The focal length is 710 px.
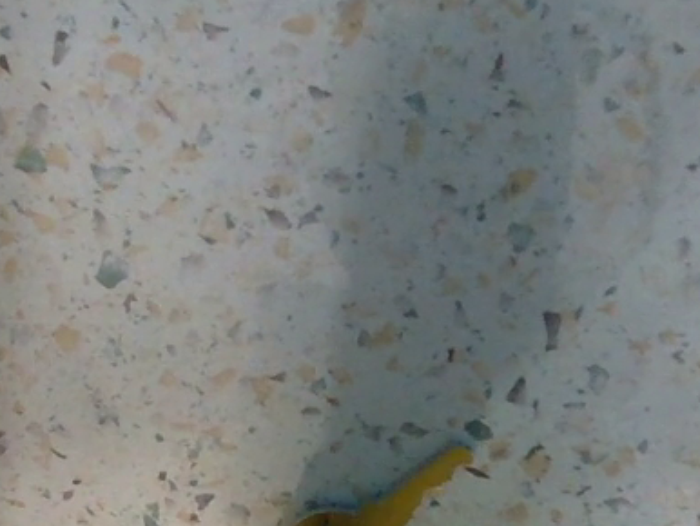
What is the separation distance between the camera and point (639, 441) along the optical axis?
0.087 m

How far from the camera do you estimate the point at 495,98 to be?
82mm

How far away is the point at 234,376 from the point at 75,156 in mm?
34

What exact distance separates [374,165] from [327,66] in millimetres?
12

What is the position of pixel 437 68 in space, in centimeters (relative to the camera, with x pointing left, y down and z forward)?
(-1.0, -2.2, 8.2)

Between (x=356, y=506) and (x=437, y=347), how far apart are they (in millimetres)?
25

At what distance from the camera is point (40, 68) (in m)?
0.087

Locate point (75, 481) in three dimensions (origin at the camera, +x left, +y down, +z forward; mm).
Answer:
(39, 31, 97)

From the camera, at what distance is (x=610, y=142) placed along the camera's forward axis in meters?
0.081

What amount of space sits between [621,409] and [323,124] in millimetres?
49

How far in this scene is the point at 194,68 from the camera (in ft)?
0.277

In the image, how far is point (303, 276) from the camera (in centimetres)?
8.8

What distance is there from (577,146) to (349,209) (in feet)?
0.087

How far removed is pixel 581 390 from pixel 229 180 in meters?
0.050

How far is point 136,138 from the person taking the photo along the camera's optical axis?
0.285 feet

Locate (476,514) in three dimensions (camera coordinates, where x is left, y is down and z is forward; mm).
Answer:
(-16, 33, 91)

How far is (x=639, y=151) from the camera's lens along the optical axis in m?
0.081

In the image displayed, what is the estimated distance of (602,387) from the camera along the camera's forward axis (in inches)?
3.39
